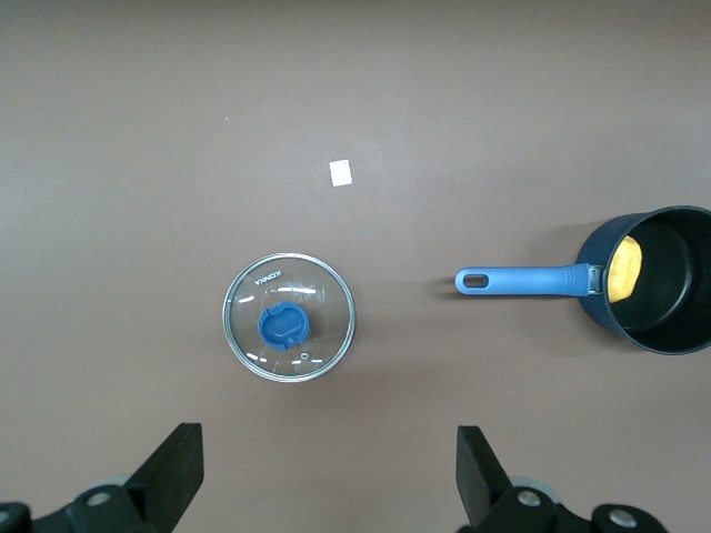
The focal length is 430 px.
[request] What is the distance between the camera and the lid, in inches?
[reply] 20.3
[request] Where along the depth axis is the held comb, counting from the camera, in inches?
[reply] Not in the image
